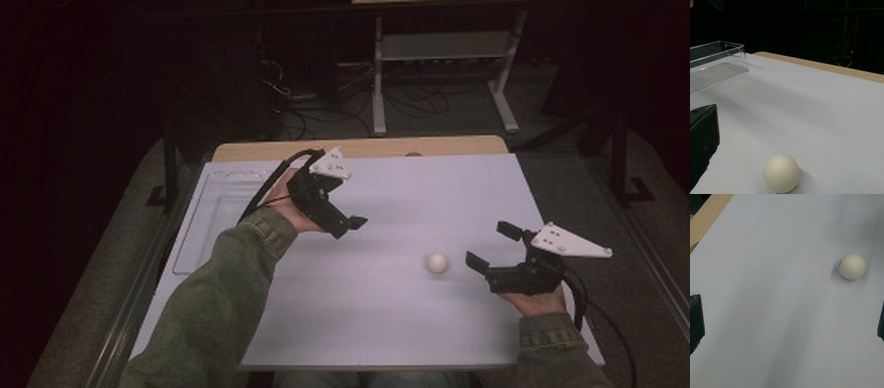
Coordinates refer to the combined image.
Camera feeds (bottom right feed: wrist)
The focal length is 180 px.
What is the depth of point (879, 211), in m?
0.356
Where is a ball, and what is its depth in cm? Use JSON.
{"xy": [852, 266], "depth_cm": 26.7}
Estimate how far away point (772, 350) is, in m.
0.262
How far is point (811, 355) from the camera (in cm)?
25.0
